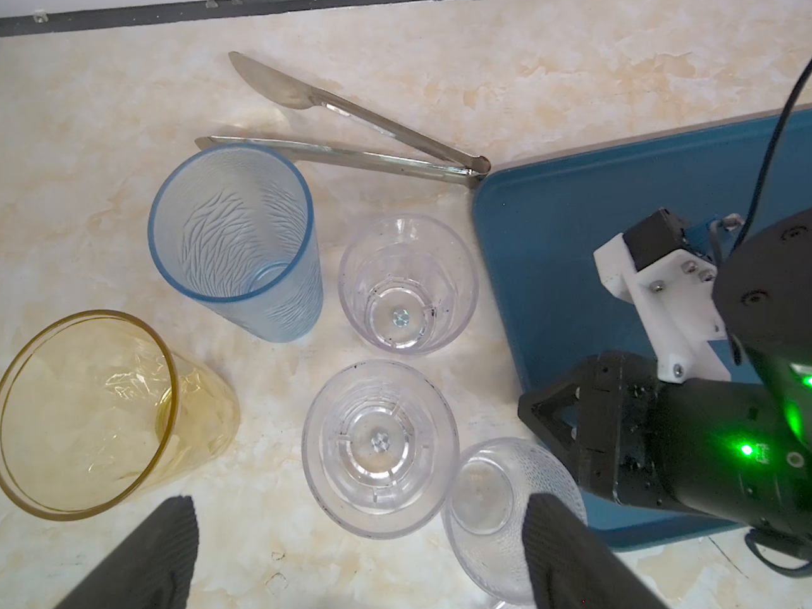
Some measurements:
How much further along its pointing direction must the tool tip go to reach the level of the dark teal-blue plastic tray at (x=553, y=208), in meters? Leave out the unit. 0.28
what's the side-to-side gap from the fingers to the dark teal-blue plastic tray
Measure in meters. right by 0.17
